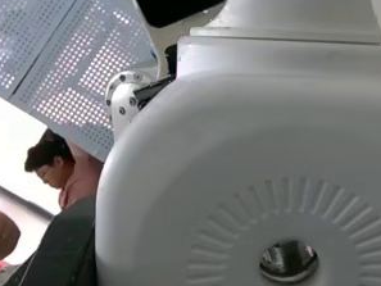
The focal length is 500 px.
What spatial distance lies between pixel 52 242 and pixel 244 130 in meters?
0.033

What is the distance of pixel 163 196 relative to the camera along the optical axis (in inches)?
2.70

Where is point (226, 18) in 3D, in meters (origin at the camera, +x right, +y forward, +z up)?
(0.006, 0.078, 0.019)

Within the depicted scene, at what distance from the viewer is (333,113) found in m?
0.066

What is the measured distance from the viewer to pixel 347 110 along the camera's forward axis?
0.216 feet

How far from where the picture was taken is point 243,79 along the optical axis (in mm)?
69

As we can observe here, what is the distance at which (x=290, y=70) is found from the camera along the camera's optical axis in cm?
7.0

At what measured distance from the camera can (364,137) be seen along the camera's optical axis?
0.065 meters

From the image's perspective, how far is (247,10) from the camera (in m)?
0.074

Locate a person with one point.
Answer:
[67, 172]

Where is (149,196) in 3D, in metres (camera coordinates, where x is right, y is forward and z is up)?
(-0.005, 0.069, -0.007)

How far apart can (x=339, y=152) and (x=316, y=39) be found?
1.7cm

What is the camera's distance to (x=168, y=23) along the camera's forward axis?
0.756ft

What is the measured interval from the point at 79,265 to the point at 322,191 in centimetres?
3.5
